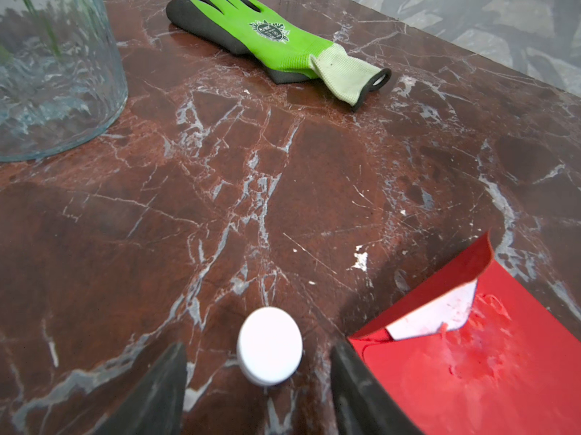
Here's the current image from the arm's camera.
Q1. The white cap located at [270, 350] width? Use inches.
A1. 1.0in

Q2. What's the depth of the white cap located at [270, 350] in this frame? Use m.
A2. 0.087m

